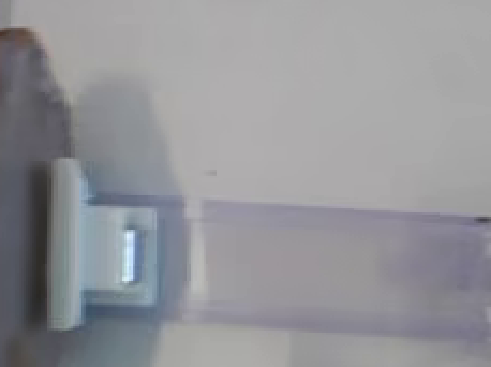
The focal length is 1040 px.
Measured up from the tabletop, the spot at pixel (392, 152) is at 0.0 inches.
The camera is 11.1 inches above the tabletop.
